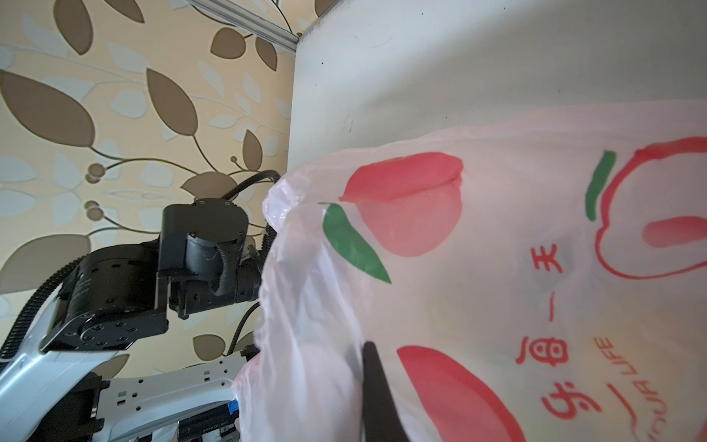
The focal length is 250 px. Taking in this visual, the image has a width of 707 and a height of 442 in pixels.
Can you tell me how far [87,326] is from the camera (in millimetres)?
212

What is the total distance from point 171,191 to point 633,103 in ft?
2.79

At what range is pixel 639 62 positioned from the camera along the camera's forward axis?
0.611 ft

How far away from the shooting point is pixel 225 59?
27.46 inches

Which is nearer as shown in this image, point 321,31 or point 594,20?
point 594,20

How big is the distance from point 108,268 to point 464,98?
404 millimetres

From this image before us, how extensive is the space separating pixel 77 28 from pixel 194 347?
2.567 feet

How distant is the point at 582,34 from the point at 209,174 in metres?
0.79

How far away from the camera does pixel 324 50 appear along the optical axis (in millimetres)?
572

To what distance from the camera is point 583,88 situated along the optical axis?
21.1cm

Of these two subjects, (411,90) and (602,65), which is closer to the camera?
(602,65)

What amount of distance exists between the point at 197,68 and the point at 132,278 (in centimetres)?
64.0

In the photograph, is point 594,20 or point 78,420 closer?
point 594,20

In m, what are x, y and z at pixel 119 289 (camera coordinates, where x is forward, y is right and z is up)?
(0.224, -0.213, -0.059)

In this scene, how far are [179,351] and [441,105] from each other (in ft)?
2.97

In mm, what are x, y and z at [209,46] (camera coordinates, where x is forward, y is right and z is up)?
(671, -396, 437)

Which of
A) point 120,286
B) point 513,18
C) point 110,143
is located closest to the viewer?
point 120,286

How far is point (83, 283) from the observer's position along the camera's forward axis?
22.2cm

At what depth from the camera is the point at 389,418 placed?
2.45 inches

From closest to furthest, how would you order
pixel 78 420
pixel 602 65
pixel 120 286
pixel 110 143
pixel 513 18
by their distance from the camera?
1. pixel 602 65
2. pixel 120 286
3. pixel 513 18
4. pixel 78 420
5. pixel 110 143

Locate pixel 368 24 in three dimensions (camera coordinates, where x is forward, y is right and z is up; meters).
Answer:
(0.435, 0.024, 0.319)

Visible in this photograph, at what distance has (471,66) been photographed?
0.944ft

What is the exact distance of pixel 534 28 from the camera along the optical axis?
0.24 m
